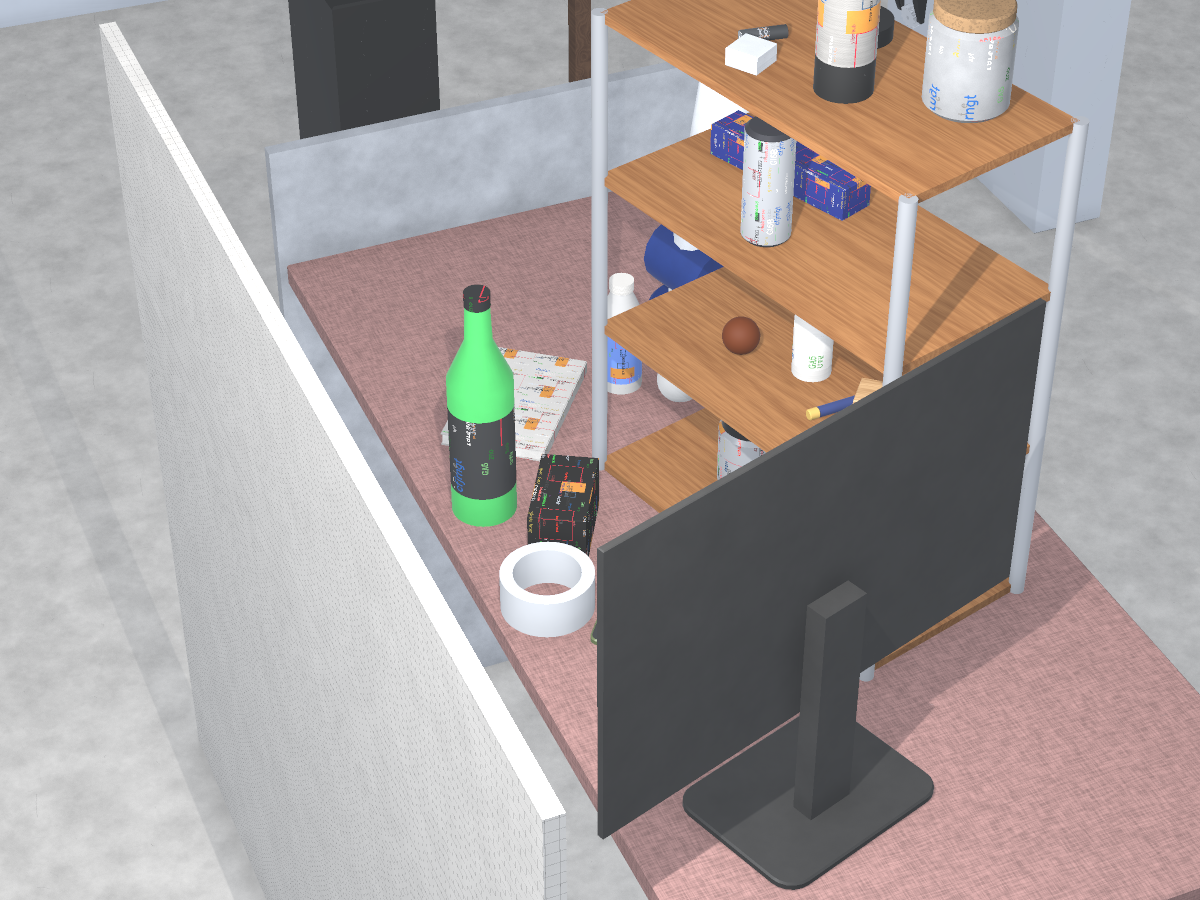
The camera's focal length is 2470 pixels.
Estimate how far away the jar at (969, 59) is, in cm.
233.1
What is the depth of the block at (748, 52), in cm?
247.0
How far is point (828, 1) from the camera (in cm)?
236.2
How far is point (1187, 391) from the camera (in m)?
4.431
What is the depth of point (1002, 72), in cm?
236.0
